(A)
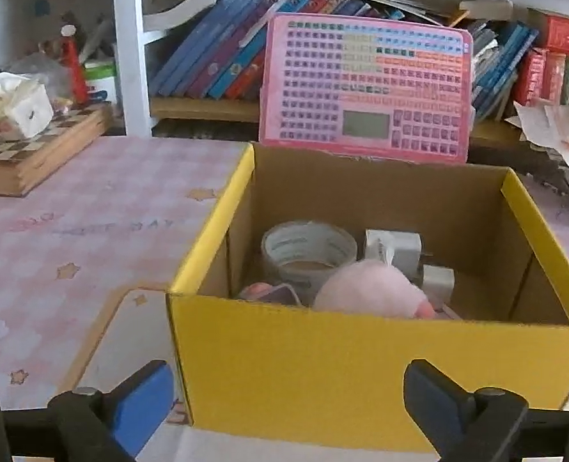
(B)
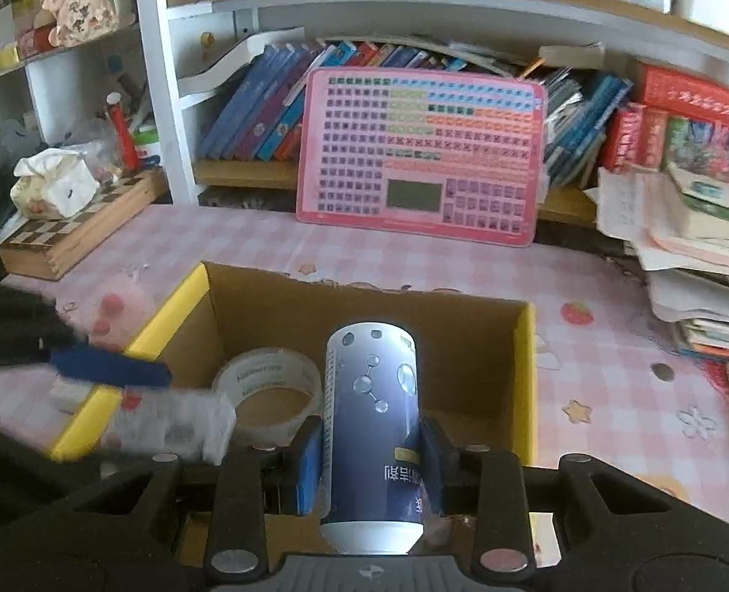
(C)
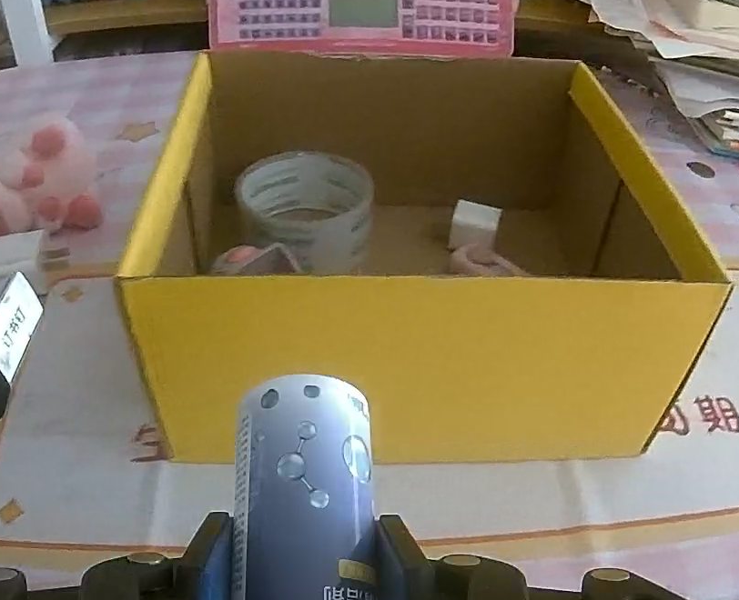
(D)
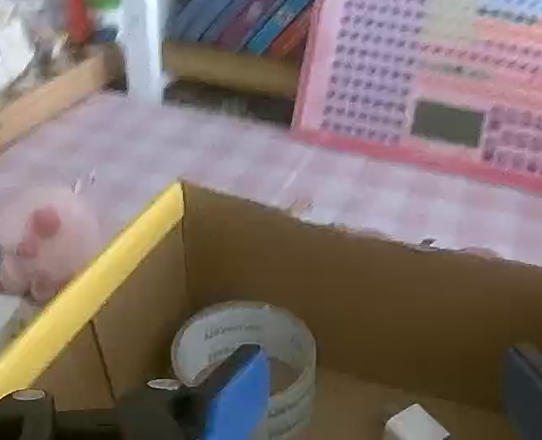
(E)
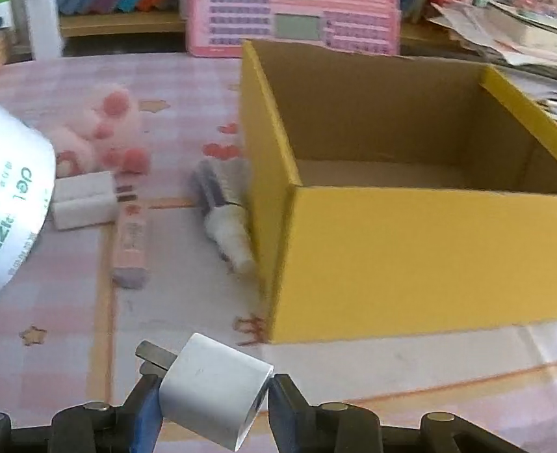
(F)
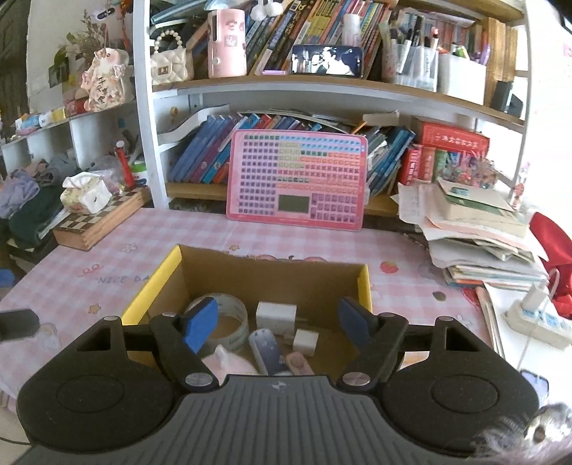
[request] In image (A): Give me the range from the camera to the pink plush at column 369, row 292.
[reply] 28 cm
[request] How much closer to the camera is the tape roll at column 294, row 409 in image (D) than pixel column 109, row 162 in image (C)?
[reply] 18 cm
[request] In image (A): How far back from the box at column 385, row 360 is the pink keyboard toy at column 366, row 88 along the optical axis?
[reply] 45 cm
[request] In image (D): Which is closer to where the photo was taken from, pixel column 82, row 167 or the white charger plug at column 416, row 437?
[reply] The white charger plug at column 416, row 437
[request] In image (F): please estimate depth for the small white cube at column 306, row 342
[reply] 31 cm
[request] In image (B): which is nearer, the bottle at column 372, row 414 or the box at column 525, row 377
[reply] The bottle
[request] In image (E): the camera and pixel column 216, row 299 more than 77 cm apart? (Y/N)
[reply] N
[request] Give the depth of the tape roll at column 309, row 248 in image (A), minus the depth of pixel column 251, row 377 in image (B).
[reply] 9 cm
